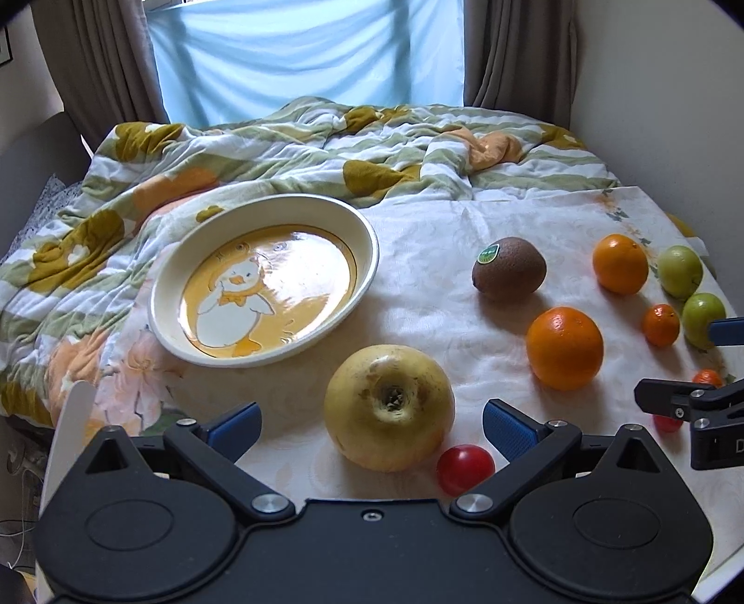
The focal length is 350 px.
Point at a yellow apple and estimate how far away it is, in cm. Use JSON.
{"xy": [388, 410], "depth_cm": 16.1}
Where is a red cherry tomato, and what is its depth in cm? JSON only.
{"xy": [463, 466], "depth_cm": 16.8}
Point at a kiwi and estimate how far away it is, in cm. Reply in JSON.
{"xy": [510, 269], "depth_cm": 24.1}
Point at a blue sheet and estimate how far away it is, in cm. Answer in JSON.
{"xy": [231, 59], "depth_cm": 102.3}
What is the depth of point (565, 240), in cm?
30.8
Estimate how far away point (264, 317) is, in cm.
26.0
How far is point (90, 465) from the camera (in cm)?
6.3
